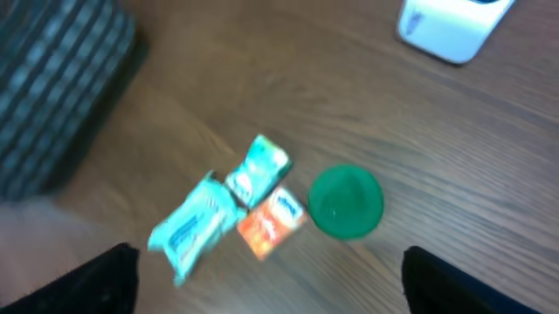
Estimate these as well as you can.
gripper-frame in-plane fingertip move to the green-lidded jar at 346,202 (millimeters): right 59 / down 68
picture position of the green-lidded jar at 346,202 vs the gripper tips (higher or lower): higher
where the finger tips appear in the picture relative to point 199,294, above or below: above
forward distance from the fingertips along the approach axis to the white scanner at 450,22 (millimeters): 247
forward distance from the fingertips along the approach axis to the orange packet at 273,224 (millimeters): 183
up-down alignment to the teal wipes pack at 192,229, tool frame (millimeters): down 158
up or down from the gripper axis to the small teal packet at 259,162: down
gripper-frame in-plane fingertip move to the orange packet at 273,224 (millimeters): left 5 / down 129
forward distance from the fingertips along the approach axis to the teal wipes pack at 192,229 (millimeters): 209
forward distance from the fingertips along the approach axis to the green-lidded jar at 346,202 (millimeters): 136
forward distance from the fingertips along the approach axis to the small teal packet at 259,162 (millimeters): 232
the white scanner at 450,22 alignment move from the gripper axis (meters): right 0.18 / up 0.08
